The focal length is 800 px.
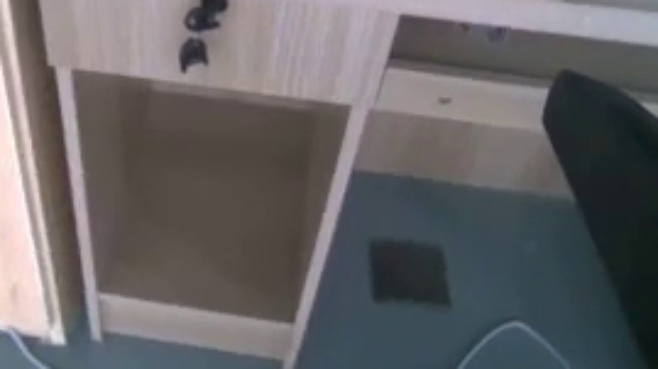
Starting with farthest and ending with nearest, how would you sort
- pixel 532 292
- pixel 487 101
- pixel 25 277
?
pixel 532 292 > pixel 25 277 > pixel 487 101

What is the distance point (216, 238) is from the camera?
104.4 cm

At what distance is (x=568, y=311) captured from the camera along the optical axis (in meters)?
1.204

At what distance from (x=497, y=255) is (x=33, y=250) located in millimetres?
686

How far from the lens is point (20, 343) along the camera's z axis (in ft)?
3.335

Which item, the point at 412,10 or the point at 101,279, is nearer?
the point at 412,10

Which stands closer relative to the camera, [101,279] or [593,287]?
[101,279]

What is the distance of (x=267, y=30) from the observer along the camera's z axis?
613mm

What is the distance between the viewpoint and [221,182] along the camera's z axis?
43.06 inches

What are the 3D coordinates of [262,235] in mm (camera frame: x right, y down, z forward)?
(-88, 67, 1060)

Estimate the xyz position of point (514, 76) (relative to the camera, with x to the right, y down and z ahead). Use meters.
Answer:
(0.141, -0.085, 0.665)

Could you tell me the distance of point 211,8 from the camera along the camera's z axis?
0.585m

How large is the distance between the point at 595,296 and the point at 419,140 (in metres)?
0.322

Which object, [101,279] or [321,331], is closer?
[101,279]

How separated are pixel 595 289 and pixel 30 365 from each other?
31.19 inches

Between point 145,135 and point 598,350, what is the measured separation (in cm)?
67.6

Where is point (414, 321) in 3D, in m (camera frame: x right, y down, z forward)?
(0.110, 0.186, 1.150)

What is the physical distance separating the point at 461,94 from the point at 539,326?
0.605 metres

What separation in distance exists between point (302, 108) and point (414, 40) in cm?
53.7

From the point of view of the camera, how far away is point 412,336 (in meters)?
1.135

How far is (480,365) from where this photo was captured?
1.133 meters

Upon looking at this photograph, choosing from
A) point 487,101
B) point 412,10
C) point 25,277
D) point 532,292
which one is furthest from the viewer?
point 532,292

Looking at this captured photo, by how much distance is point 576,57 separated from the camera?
27.29 inches
